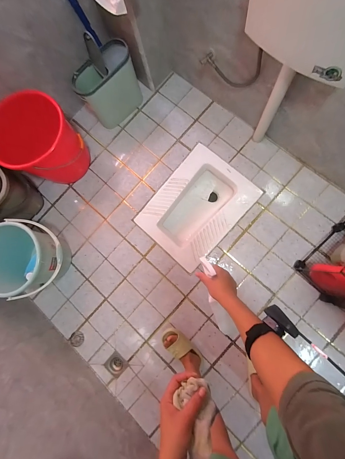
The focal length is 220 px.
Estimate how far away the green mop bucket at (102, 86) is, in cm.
106.8
